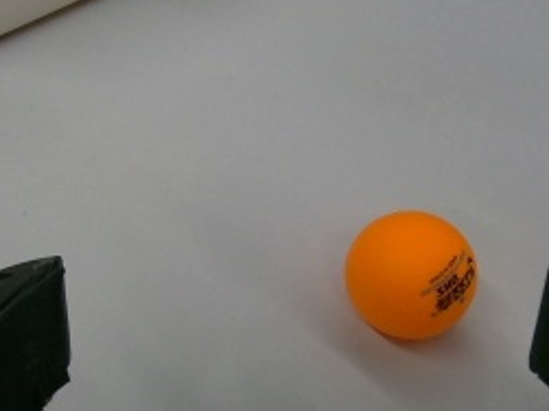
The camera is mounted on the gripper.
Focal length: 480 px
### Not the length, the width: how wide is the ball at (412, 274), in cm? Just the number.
3.8

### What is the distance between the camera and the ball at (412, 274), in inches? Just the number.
5.2

